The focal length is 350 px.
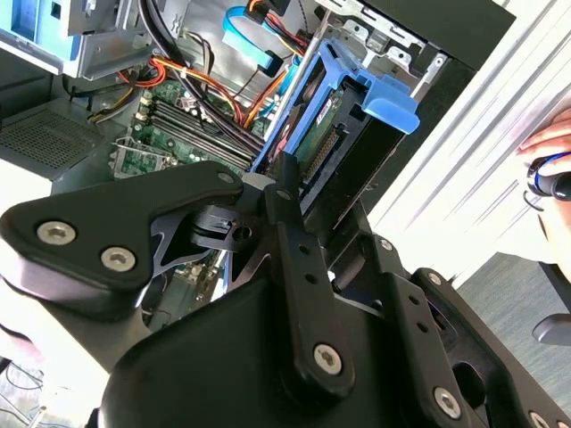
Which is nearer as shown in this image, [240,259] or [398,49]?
[240,259]

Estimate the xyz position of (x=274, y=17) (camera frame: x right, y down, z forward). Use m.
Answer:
(-0.008, -0.152, 0.273)

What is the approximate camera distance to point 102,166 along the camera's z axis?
0.422 meters

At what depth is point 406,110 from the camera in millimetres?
119

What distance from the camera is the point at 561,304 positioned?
1652 mm

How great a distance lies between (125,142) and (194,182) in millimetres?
390

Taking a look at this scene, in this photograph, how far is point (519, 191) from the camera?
1.497ft

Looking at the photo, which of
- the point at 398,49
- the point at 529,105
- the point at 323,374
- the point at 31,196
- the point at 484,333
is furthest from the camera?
the point at 529,105

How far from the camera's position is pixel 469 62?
0.227 m

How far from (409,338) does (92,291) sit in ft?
0.217

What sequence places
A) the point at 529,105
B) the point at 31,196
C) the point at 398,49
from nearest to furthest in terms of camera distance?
the point at 398,49, the point at 31,196, the point at 529,105

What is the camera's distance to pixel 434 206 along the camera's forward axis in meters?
0.478

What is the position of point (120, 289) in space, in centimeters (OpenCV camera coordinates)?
(-3.0, 1.4, 6.5)

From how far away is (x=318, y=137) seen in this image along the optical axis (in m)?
0.141

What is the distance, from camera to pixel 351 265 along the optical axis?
12.8 centimetres

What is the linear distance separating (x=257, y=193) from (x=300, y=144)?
4.2cm

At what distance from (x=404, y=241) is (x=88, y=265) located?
49.5 centimetres

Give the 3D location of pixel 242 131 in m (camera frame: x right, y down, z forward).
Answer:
(-0.043, -0.082, 0.358)

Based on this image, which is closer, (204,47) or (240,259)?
(240,259)

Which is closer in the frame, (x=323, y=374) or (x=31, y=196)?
(x=323, y=374)

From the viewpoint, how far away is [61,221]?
7.0 centimetres

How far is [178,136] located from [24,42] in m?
0.193

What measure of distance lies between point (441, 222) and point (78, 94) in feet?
1.575
